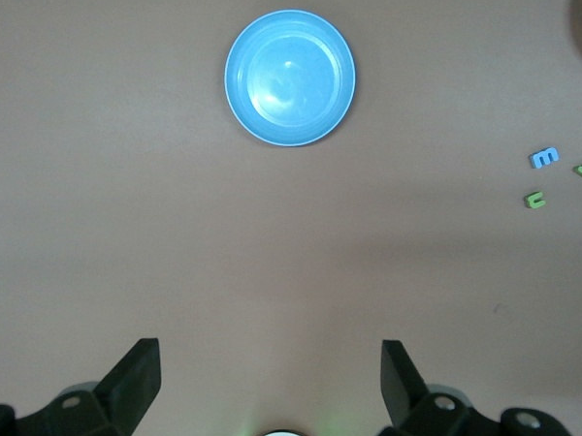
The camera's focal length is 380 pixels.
For the log: distance between point x=562, y=308 and point x=240, y=168? Give it in mm.
605
From this vantage point, how far off is point x=140, y=222? Give it in mm.
651
Range to point x=240, y=168? Give it in mm.
624
From point x=378, y=234, how far is point x=498, y=425? Give it in mm.
542
What distance separates point x=498, y=425 from the camera? Give it in mm.
100
Camera distance of point x=562, y=308? Give it in mm.
642
For this image, determine the depth of point x=100, y=234. Give it in mm.
659
